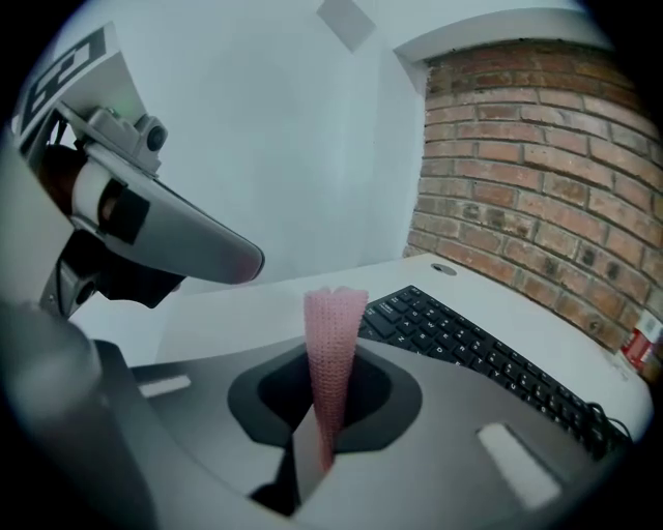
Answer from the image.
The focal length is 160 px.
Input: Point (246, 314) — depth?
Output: Approx. 0.166 metres.
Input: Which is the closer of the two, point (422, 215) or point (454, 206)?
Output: Point (454, 206).
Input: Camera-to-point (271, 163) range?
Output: Approx. 0.353 metres.
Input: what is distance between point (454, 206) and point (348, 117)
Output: Approx. 0.411 metres.
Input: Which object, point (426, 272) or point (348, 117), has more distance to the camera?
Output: Point (348, 117).
